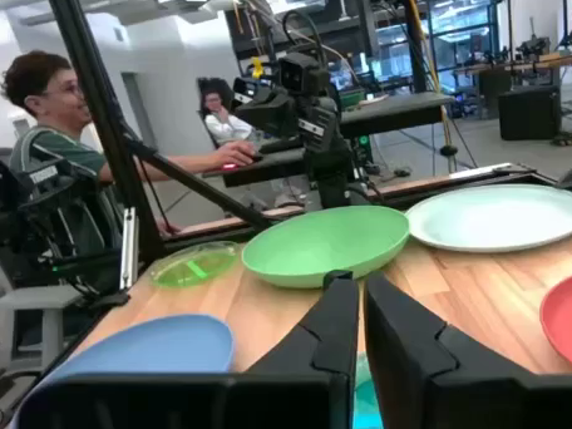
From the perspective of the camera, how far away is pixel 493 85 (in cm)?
475.6

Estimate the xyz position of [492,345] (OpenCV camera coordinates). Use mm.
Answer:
(184, 117, 343)

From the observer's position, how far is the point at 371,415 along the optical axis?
30.1 cm

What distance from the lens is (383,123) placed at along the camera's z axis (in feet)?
3.808

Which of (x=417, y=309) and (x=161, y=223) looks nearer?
(x=417, y=309)

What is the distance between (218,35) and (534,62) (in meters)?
3.431

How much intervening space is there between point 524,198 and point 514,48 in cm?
490.8

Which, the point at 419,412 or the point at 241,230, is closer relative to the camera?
the point at 419,412

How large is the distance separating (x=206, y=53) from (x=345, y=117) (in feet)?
11.718

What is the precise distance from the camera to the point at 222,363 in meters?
0.403

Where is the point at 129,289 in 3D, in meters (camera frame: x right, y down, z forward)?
(-0.249, 0.121, 0.681)

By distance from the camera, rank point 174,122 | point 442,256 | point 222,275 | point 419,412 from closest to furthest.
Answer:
1. point 419,412
2. point 442,256
3. point 222,275
4. point 174,122

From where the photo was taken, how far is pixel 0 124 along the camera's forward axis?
373.6cm

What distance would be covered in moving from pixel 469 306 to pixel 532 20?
5342mm

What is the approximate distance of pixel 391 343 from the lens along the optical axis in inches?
2.96

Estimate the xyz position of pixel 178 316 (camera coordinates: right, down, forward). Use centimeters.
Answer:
(-12.0, 11.6, 47.3)

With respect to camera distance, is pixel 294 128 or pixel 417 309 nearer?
pixel 417 309

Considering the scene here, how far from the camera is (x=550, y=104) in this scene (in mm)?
4245

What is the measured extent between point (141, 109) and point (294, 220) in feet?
13.902

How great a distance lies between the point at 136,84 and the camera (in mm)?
4434

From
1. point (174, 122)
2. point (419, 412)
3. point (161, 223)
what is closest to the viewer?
point (419, 412)

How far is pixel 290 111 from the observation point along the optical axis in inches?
22.77

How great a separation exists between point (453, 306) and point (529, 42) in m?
5.168
